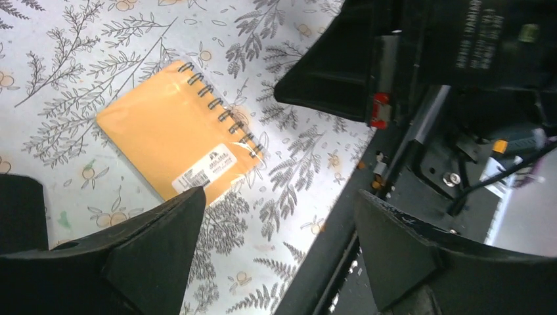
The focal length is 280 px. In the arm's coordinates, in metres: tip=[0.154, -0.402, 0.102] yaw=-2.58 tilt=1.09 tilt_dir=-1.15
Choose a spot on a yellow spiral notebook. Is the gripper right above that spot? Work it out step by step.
Yellow spiral notebook: pixel (177, 134)
Going straight down, the gripper lands at: (247, 204)
Error right in the picture: about -0.059 m
Error up in the picture: about 0.053 m
Picture right, in the arm's axes = (cos(yaw), sin(yaw)) = (cos(-2.58), sin(-2.58)) = (-0.846, -0.533)
Picture up, in the arm's axes = (-sin(yaw), cos(yaw)) = (0.533, -0.846)
Move = error right * picture right + error up * picture up = -0.059 * (-0.846, -0.533) + 0.053 * (0.533, -0.846) = (0.078, -0.013) m
New position = tip + move = (0.154, -0.402) + (0.078, -0.013) = (0.232, -0.415) m
Length of the move = sqrt(0.078^2 + (-0.013)^2) = 0.079 m
Lined up (within 0.02 m)? 0.079 >= 0.02, so no
